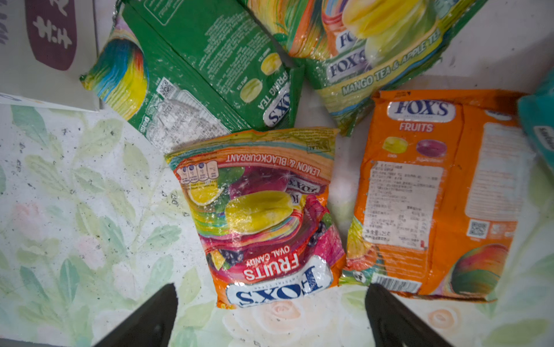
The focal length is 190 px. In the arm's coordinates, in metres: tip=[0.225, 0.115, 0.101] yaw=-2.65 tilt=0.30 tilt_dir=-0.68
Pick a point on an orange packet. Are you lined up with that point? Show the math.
Orange packet: pixel (434, 192)
Spot straight below the gripper: (281, 237)
Offset right in the image ≈ 0.108 m
Offset up in the image ≈ 0.036 m
Image right, in the arm's axes = (cos(yaw), sin(yaw)) = (cos(-2.65), sin(-2.65)) = (-0.882, -0.472)
Image up, in the arm's axes = (-sin(yaw), cos(yaw)) = (0.472, -0.882)
Move = offset right × image right + offset up × image up = 0.108 × (-0.882, -0.472) + 0.036 × (0.472, -0.882) = (-0.078, -0.083) m
New position = tip + move = (0.225, 0.115) + (-0.078, -0.083) = (0.147, 0.032) m
Distance to move = √((-0.078)² + (-0.083)²) = 0.114 m
Lined up (within 0.02 m)? 0.114 ≥ 0.02, so no
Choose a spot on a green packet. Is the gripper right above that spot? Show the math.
Green packet: pixel (198, 81)
Spot straight below the gripper: (281, 237)
Offset right in the image ≈ -0.062 m
Offset up in the image ≈ 0.107 m
Image right, in the arm's axes = (cos(yaw), sin(yaw)) = (cos(-2.65), sin(-2.65)) = (-0.882, -0.472)
Image up, in the arm's axes = (-sin(yaw), cos(yaw)) = (0.472, -0.882)
Move = offset right × image right + offset up × image up = -0.062 × (-0.882, -0.472) + 0.107 × (0.472, -0.882) = (0.105, -0.065) m
New position = tip + move = (0.225, 0.115) + (0.105, -0.065) = (0.330, 0.050) m
Distance to move = √(0.105² + (-0.065)²) = 0.123 m
Lined up (within 0.02 m)? 0.123 ≥ 0.02, so no
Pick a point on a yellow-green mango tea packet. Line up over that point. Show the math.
Yellow-green mango tea packet: pixel (369, 51)
Spot straight below the gripper: (281, 237)
Offset right in the image ≈ 0.054 m
Offset up in the image ≈ 0.122 m
Image right, in the arm's axes = (cos(yaw), sin(yaw)) = (cos(-2.65), sin(-2.65)) = (-0.882, -0.472)
Image up, in the arm's axes = (-sin(yaw), cos(yaw)) = (0.472, -0.882)
Move = offset right × image right + offset up × image up = 0.054 × (-0.882, -0.472) + 0.122 × (0.472, -0.882) = (0.010, -0.133) m
New position = tip + move = (0.225, 0.115) + (0.010, -0.133) = (0.235, -0.018) m
Distance to move = √(0.010² + (-0.133)²) = 0.133 m
Lined up before moving (within 0.02 m)? 0.133 ≥ 0.02, so no
